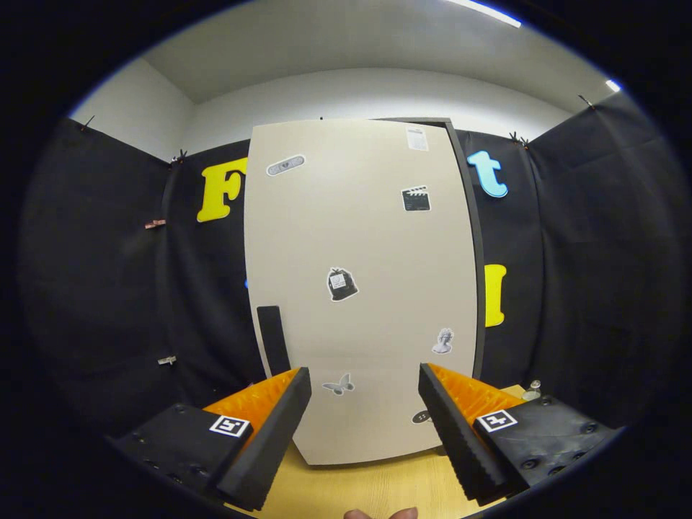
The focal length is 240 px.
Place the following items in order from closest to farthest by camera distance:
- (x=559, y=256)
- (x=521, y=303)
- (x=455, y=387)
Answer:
(x=455, y=387)
(x=559, y=256)
(x=521, y=303)

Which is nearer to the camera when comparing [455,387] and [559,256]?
[455,387]

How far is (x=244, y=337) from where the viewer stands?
31.27 inches

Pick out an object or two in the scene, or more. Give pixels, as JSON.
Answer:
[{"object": "tall beige shoe cabinet door", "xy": [357, 288]}, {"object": "wooden tabletop", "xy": [364, 483]}, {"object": "black vertical handle", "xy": [273, 339]}]

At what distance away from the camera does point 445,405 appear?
0.083m

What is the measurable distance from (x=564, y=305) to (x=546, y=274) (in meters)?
0.182

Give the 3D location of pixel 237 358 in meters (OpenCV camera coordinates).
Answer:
(-0.434, 0.437, 0.782)

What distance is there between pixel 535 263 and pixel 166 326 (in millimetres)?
1645

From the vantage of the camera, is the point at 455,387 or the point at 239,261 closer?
the point at 455,387

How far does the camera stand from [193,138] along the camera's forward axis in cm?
94.1

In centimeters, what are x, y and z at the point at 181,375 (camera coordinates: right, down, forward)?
(-73.3, 56.1, 71.3)

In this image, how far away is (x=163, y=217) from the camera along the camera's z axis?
2.783 ft

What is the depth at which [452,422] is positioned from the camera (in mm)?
69

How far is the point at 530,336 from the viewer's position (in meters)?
0.798

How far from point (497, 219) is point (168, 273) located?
143.9 centimetres

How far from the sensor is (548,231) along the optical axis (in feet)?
2.412

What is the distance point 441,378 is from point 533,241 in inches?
41.42

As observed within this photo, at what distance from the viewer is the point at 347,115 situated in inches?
35.96
